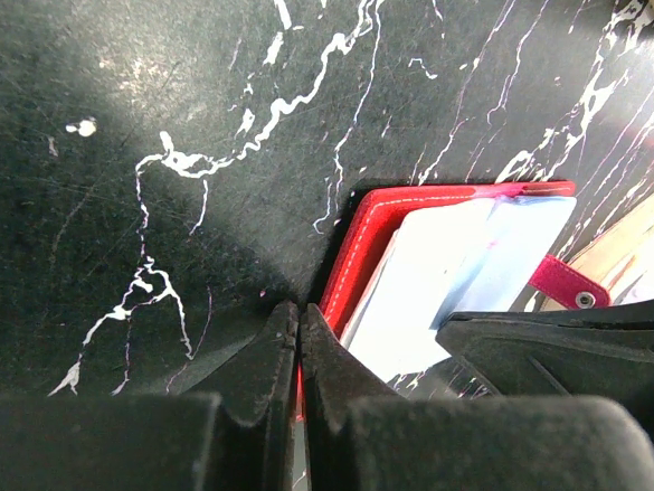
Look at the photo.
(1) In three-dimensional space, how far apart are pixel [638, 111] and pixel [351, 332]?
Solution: About 19.7 cm apart.
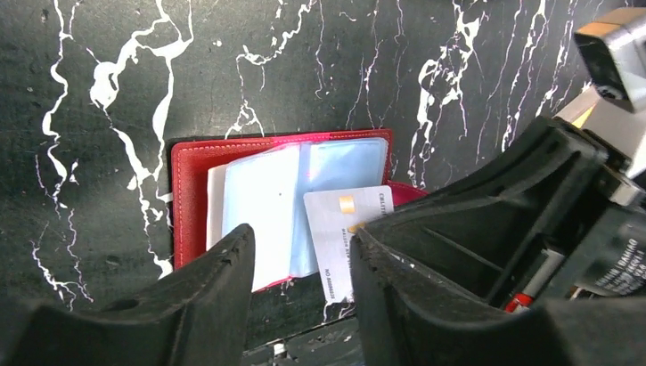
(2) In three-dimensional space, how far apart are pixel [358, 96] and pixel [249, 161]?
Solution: About 9.1 cm apart.
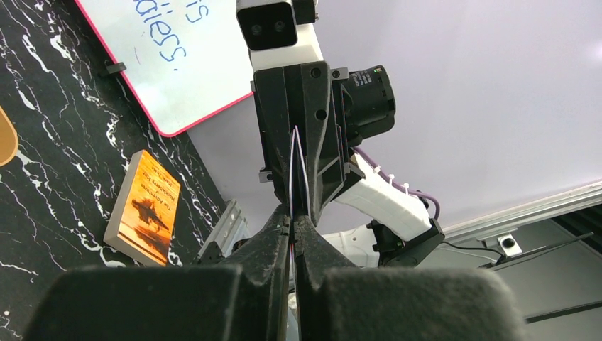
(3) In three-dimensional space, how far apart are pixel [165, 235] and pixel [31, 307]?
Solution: About 20.9 cm apart.
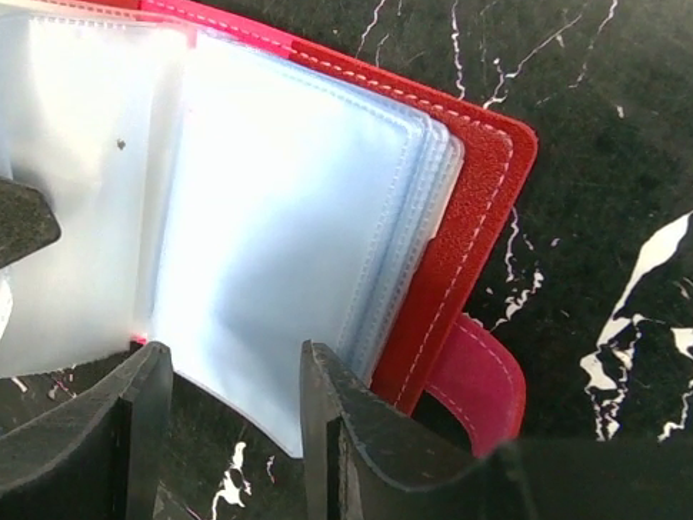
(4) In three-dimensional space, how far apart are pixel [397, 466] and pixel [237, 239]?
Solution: About 9.0 cm apart.
